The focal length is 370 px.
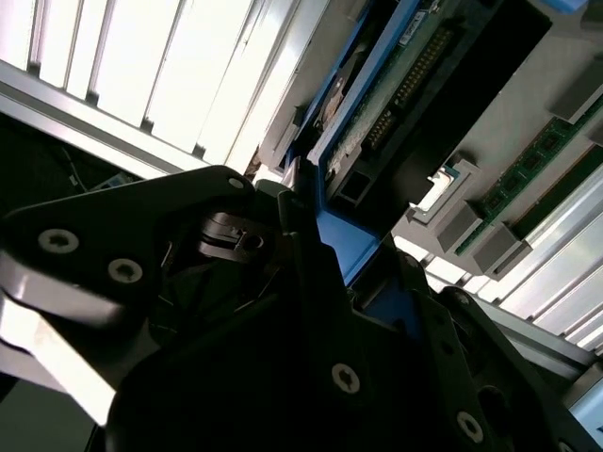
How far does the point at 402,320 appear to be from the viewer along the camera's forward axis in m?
0.100

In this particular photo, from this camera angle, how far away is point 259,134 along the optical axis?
0.864 ft

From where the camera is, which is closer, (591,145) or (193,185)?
(193,185)

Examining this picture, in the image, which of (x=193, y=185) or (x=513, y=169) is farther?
(x=513, y=169)

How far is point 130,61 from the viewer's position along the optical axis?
24.3cm

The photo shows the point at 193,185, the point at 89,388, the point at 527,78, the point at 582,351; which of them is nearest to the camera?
the point at 89,388

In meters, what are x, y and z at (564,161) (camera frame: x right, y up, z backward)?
(0.180, 0.043, -0.252)

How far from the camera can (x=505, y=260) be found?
0.269 meters

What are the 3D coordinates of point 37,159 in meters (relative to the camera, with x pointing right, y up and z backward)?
(-0.836, 0.206, -1.172)

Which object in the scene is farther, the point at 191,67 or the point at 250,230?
the point at 191,67

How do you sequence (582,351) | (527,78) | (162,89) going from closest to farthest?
(527,78) → (162,89) → (582,351)

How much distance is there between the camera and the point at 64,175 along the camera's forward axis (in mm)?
1193

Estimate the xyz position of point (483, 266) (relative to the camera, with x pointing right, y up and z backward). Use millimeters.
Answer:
(138, -31, -278)

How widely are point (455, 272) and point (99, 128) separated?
11.81 inches

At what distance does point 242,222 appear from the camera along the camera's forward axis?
0.110 meters

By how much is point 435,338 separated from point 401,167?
0.054 meters

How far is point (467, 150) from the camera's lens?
251mm

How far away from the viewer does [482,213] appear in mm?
260

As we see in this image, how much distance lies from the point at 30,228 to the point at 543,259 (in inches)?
13.42

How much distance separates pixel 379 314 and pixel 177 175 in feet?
0.240

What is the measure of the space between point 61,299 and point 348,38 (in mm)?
216

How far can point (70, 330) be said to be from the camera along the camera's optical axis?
64mm

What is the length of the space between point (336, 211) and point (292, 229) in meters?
0.030
